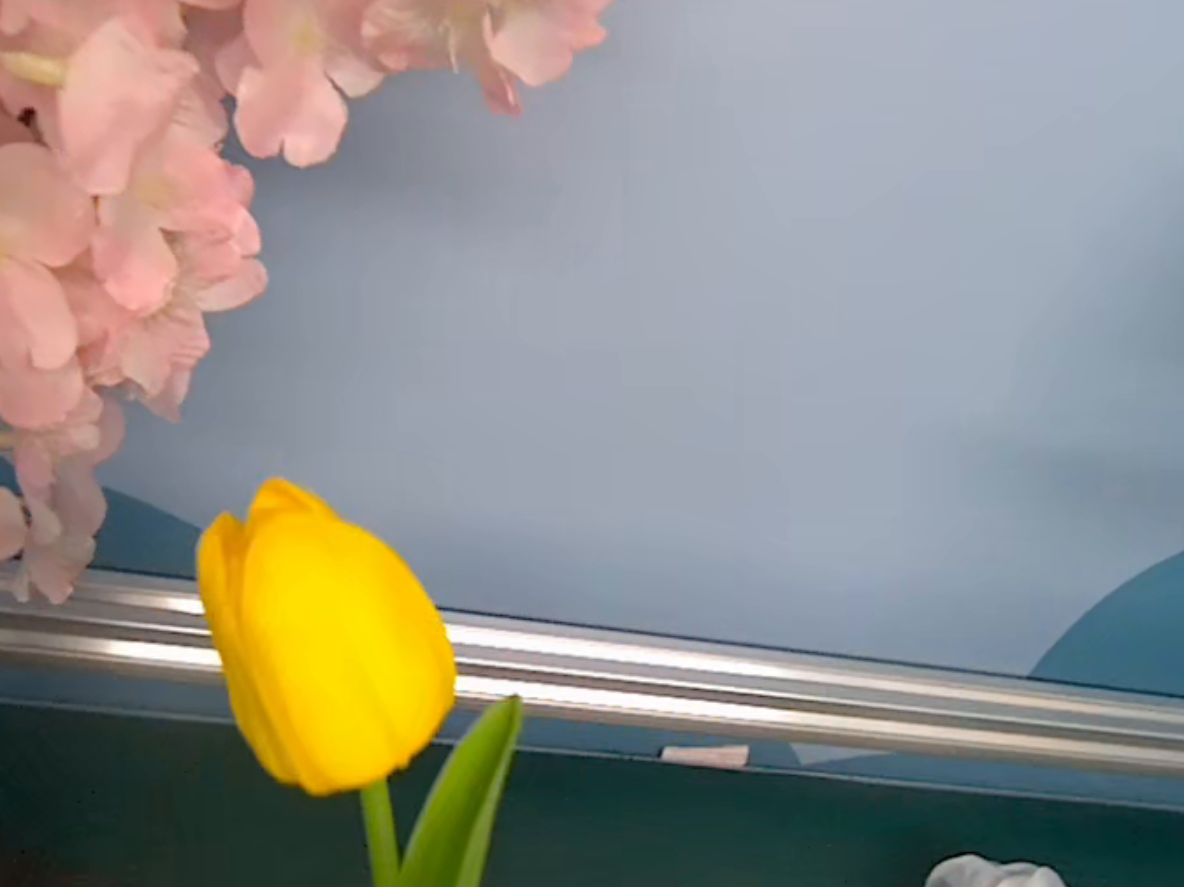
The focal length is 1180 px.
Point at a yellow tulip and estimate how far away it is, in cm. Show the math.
Location: (332, 643)
Edges: (230, 697), (410, 571)
Span in pixels = √((410 − 230)² + (697 − 571)²) = 220 px
Actual span ≈ 3.0 cm
Distance from the camera = focal length × actual span / span in pixels = 1180 × 3.0 / 220 = 16.1 cm
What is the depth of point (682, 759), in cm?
60.0
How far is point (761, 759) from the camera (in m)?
0.615
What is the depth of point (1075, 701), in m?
0.631
